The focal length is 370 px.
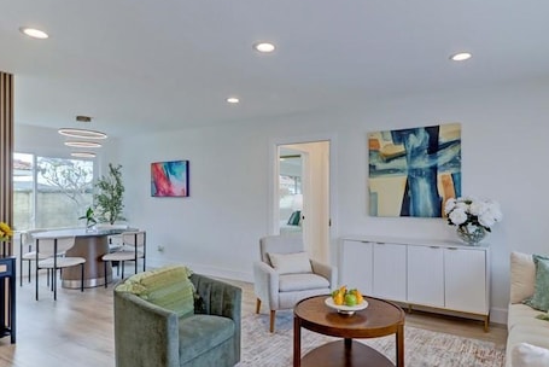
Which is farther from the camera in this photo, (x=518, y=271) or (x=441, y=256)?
(x=441, y=256)

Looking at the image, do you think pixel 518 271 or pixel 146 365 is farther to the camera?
pixel 518 271

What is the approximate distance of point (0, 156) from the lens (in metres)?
3.64

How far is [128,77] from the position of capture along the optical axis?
3.75 metres

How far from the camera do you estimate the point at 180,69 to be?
3.49 meters

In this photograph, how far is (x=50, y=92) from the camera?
431cm

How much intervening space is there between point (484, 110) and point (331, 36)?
222 centimetres

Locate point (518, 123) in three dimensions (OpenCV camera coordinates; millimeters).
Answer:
(2506, -609, 3750)

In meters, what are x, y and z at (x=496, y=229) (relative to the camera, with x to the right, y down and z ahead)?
(2.35, 0.49, 3.81)

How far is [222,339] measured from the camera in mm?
2629

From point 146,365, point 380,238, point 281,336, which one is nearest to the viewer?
point 146,365

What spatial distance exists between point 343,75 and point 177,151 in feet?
12.7

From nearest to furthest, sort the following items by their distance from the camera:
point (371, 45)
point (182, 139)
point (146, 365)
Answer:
1. point (146, 365)
2. point (371, 45)
3. point (182, 139)

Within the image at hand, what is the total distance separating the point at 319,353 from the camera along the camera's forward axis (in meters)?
2.93

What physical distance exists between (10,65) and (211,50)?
6.27ft

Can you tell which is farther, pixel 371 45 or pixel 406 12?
pixel 371 45

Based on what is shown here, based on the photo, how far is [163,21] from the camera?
2525 millimetres

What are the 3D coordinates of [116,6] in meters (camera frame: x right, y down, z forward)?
(-0.95, -1.06, 2.33)

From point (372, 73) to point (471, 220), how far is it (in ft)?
5.84

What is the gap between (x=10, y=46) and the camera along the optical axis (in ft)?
9.89

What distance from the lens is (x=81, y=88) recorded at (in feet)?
13.6

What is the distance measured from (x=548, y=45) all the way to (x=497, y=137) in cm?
122

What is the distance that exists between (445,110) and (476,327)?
235cm
